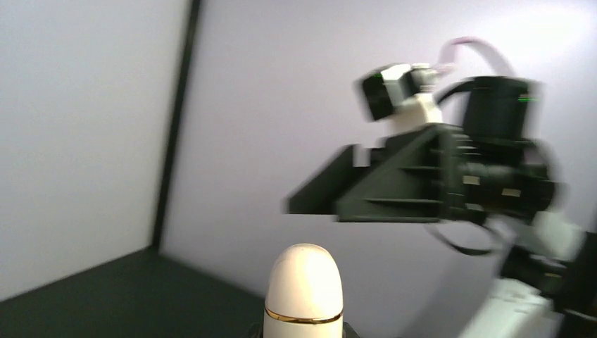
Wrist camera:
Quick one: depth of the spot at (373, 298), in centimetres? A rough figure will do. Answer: approx. 72 centimetres
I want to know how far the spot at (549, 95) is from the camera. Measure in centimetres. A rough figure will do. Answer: approx. 59 centimetres
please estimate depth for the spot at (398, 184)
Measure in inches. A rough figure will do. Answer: approx. 8 inches
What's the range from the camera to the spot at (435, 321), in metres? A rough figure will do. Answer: approx. 0.68 metres
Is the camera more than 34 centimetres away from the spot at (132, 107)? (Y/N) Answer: Y
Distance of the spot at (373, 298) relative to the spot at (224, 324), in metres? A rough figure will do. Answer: approx. 0.34 metres
